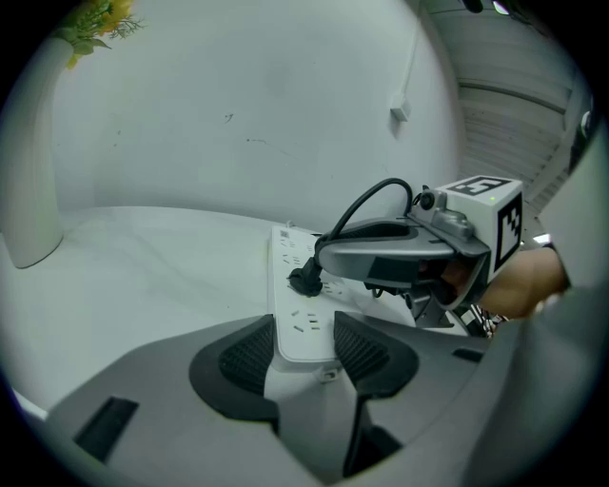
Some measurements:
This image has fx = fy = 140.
- Tell me the distance between the camera and the strip at x=297, y=320.
- Approximately 10.3 centimetres.
- Point x=427, y=232 is how far from point x=229, y=298?
- Approximately 20.4 centimetres.
- How far into the scene is the black plug at x=305, y=281, counting from the camera?
- Approximately 12.0 centimetres.
